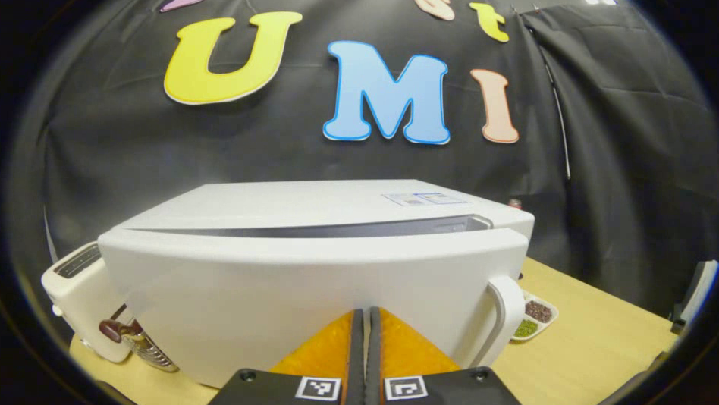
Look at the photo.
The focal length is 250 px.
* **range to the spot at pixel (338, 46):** 0.506 meters.
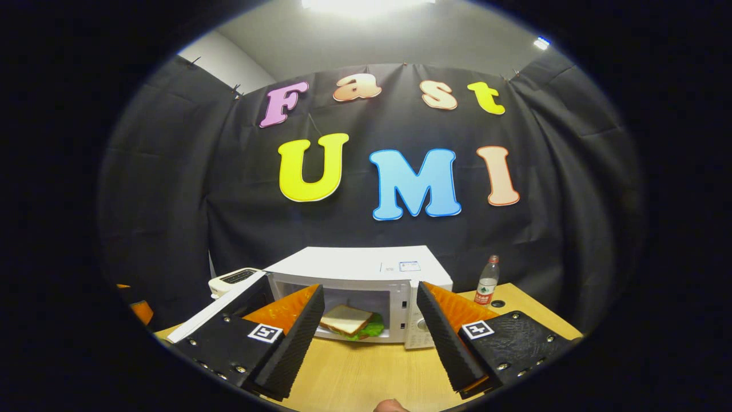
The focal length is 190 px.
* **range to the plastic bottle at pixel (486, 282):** 0.411 meters.
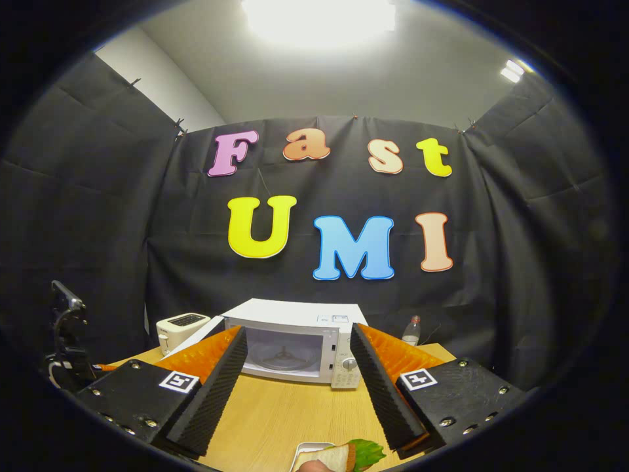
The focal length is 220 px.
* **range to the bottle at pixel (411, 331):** 0.573 meters.
